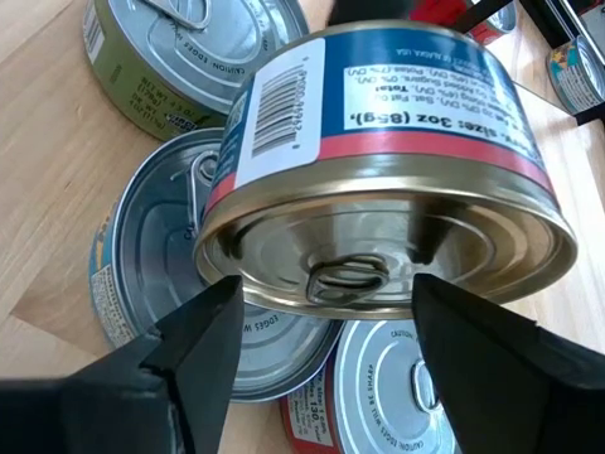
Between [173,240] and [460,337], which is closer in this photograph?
[460,337]

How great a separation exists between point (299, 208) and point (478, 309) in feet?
0.14

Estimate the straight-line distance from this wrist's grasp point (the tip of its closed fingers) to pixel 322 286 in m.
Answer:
0.005

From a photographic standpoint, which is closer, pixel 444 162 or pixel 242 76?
pixel 444 162

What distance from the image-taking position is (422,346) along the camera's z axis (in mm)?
101

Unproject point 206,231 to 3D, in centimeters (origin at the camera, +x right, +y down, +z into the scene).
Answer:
(-2.1, 0.1, 8.9)

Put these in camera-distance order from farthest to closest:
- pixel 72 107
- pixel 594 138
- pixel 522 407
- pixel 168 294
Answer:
pixel 594 138
pixel 72 107
pixel 168 294
pixel 522 407

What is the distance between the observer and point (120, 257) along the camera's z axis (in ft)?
0.35

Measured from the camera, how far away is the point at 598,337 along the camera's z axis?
267 millimetres

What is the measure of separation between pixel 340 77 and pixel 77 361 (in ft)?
0.37

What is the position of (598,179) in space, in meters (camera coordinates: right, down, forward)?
(0.357, -0.057, 0.513)

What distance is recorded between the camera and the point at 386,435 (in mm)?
153

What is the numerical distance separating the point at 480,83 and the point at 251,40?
0.337ft

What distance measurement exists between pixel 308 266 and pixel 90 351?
7.7 cm

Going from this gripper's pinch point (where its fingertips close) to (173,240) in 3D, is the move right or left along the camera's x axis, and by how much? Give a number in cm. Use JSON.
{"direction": "left", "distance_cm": 4.3}

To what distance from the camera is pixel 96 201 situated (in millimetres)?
139

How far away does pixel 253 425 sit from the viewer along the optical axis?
155mm

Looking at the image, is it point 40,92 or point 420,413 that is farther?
point 420,413

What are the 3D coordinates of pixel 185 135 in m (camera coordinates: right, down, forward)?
(-0.036, -0.028, 0.123)

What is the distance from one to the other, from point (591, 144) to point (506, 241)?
56.0 cm

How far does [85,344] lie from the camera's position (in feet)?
0.41

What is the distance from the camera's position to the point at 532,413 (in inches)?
2.49

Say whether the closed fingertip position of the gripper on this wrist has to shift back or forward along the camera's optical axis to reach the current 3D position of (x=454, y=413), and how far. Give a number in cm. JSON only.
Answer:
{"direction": "back", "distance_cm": 2.3}

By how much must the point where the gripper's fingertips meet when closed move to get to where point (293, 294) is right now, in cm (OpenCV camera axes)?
(-0.7, 0.2, 1.3)

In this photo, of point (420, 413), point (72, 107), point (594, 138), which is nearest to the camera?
point (72, 107)

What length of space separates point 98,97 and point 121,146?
20 mm

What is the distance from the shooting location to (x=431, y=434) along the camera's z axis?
6.59 inches
